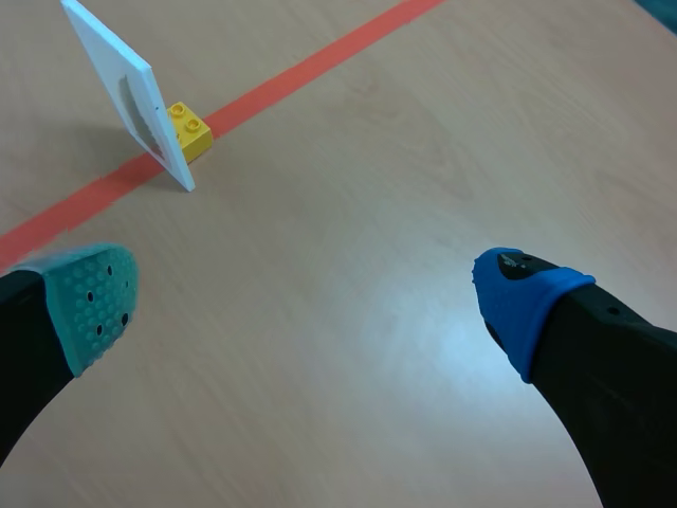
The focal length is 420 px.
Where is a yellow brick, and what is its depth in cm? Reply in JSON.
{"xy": [188, 129], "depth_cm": 28.1}
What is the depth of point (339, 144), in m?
0.311
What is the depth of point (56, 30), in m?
0.316
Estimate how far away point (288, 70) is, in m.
0.327
